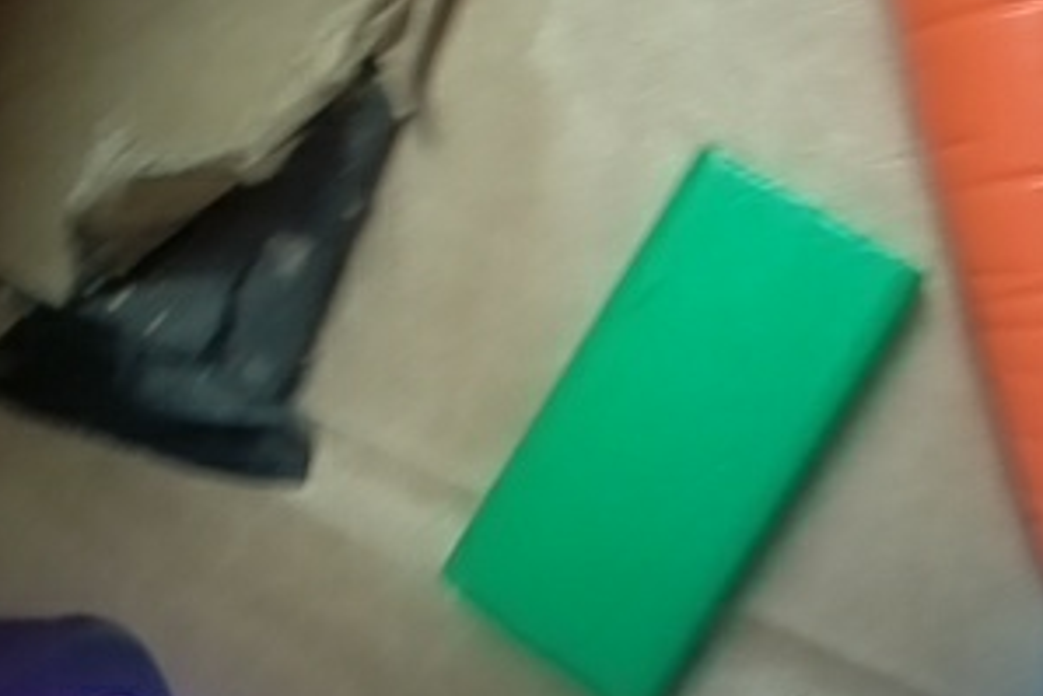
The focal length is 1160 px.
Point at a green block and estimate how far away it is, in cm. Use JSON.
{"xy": [684, 428], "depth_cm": 12.9}
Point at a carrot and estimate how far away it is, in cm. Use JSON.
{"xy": [1034, 57], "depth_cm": 11.4}
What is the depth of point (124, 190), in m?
0.130
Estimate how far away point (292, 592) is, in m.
0.152
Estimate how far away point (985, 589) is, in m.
0.133
